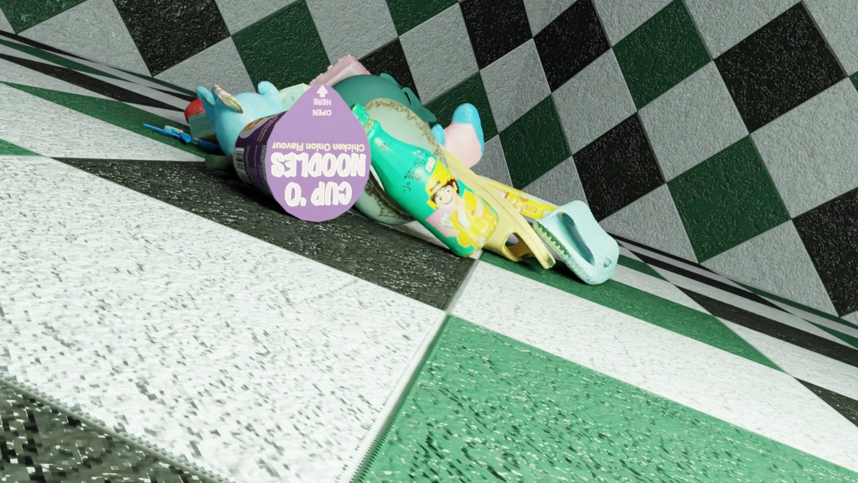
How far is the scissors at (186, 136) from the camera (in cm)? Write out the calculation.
Edge pixels: (143, 123), (217, 152)
Physical size parallel to the image plane: about 11.4 cm
Apparent size = sqrt((217 - 143)^2 + (152 - 123)^2) = 79 px
Focal length: about 770 px
Distance from the camera = focal length * physical size / apparent size = 770 * 11.4 / 79 = 111.1 cm
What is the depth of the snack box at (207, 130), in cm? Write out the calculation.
Edge pixels: (185, 115), (308, 88)
Physical size parallel to the image plane: about 19.7 cm
Apparent size = sqrt((308 - 185)^2 + (115 - 88)^2) = 126 px
Distance from the camera = focal length * physical size / apparent size = 770 * 19.7 / 126 = 120.4 cm
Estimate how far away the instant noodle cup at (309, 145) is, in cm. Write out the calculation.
Edge pixels: (244, 182), (355, 116)
Physical size parallel to the image plane: about 13.6 cm
Apparent size = sqrt((355 - 244)^2 + (182 - 116)^2) = 129 px
Distance from the camera = focal length * physical size / apparent size = 770 * 13.6 / 129 = 81.2 cm
